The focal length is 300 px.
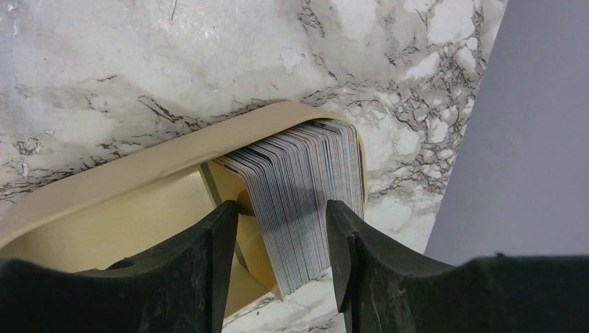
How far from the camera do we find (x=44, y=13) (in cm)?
11.9

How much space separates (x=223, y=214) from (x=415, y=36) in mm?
197

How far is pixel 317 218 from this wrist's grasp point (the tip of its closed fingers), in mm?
23

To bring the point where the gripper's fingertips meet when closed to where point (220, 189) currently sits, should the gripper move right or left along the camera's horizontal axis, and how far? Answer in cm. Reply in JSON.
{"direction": "left", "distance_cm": 3.6}

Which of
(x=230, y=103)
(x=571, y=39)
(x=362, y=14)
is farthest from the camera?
(x=571, y=39)

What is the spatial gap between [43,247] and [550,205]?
1.284 ft

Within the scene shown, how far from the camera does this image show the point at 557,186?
0.28 meters

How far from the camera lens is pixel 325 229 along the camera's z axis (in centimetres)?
16.8

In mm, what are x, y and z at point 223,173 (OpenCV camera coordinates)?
(-37, 2, 150)

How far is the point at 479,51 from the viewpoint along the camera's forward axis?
10.68 inches

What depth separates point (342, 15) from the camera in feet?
0.61

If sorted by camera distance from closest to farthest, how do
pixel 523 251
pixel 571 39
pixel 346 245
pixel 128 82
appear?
pixel 346 245 → pixel 128 82 → pixel 571 39 → pixel 523 251

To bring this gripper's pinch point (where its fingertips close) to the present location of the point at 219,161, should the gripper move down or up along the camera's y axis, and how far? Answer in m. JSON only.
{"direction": "up", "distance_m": 0.022}

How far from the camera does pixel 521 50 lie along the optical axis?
28.8cm

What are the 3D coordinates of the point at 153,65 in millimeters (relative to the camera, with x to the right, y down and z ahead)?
(-69, -50, 145)

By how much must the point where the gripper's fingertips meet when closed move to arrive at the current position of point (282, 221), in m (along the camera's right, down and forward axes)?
(0.000, 0.008, -0.001)

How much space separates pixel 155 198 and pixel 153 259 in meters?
0.10

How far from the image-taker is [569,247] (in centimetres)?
27.5

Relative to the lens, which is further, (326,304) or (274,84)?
(326,304)

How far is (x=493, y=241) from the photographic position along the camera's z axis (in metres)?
0.33

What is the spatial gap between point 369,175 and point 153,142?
6.70 inches

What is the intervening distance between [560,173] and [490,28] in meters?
0.15

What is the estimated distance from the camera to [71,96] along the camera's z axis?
13.3 centimetres

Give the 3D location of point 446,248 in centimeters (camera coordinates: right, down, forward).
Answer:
(19.1, 10.2, 38.1)

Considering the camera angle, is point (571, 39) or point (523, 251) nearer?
point (571, 39)

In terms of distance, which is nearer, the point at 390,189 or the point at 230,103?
the point at 230,103

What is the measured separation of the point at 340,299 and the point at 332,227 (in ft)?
0.10
